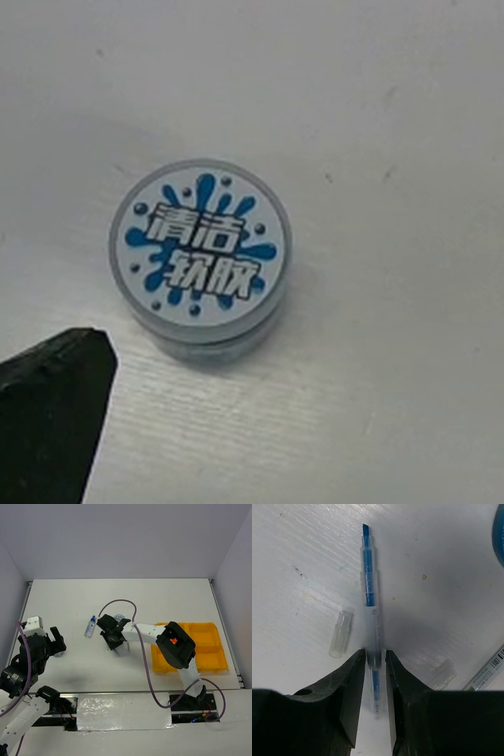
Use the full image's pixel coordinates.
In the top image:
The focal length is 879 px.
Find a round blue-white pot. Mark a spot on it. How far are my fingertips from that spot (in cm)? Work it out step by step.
Where the fingertips would meet: at (341, 355), depth ≈ 14.9 cm
Round blue-white pot: at (201, 253), depth ≈ 30.5 cm
Ahead = object depth − fingertip depth = 30.5 − 14.9 = 15.6 cm
Right of the fingertips ≈ -5.5 cm
Down from the fingertips ≈ -1.8 cm
Total distance = √(ahead² + right² + down²) = √(15.6² + (-5.5)² + (-1.8)²) = 16.6 cm
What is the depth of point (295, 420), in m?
0.36
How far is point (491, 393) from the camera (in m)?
0.38
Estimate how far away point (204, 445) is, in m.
0.35
